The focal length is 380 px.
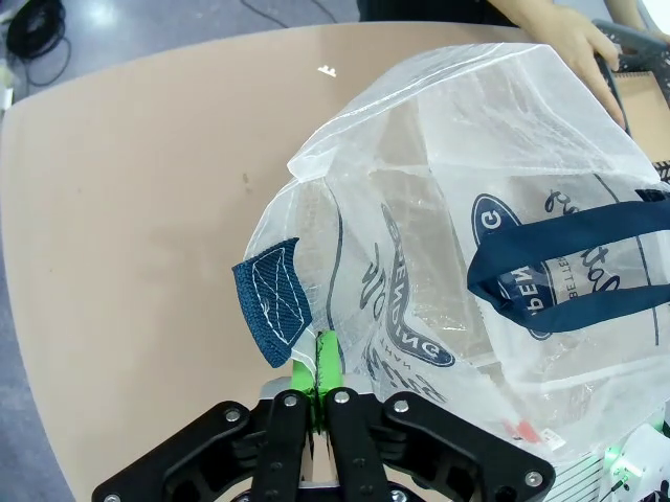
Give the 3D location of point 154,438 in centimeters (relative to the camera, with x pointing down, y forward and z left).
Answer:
(20.1, 35.1, 19.8)

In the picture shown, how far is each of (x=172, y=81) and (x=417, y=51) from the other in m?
0.28

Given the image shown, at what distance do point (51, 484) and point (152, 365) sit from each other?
1680 millimetres

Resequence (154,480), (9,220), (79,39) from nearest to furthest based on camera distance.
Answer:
(154,480), (9,220), (79,39)

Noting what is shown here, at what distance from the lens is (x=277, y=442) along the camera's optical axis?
3.42 inches

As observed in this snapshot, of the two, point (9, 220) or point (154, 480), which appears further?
point (9, 220)

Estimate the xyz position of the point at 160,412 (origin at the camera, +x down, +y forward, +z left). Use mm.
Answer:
(168, 353, 186)

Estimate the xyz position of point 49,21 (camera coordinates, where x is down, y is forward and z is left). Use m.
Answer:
(-1.073, 1.127, 1.301)

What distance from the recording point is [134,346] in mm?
352

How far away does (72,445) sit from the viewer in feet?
1.11

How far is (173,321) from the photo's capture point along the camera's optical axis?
0.36m

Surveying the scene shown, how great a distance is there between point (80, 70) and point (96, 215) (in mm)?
1356

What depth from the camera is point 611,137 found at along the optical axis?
181 mm

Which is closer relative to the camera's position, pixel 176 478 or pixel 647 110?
pixel 176 478

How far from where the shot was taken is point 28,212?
33.5 cm

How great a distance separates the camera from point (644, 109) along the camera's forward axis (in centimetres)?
43.9

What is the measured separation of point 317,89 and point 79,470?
1.748 ft

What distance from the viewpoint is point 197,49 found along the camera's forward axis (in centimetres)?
36.3

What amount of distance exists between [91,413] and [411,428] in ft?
1.34

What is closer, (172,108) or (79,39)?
(172,108)

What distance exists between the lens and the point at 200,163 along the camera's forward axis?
363mm

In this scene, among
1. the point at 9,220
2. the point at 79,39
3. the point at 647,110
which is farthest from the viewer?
the point at 79,39

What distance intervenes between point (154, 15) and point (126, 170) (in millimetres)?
1342
